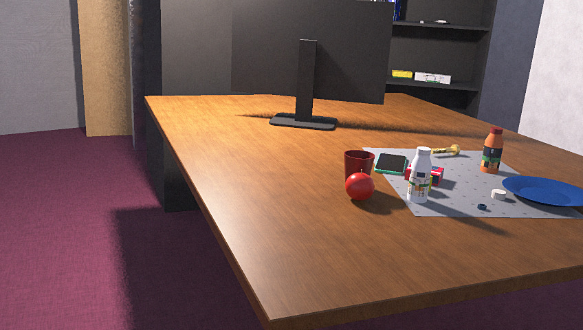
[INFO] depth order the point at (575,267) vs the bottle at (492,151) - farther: bottle at (492,151)
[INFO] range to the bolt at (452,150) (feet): 4.9
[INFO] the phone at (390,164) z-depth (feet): 4.5
